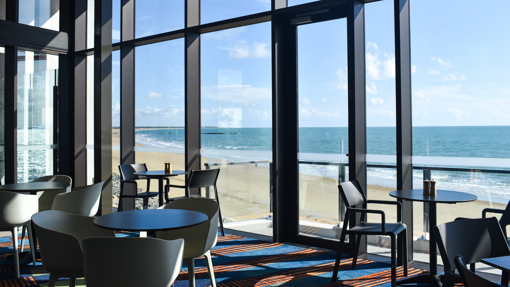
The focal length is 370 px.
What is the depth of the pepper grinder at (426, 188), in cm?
320.1
